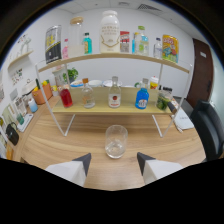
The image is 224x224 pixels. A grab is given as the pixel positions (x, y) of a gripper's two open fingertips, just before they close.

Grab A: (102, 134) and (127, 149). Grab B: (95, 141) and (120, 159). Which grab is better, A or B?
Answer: A

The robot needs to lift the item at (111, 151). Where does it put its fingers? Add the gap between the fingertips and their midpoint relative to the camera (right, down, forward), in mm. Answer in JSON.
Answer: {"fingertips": [[102, 137], [130, 139]], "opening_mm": 82, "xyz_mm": [13, 78, 253]}

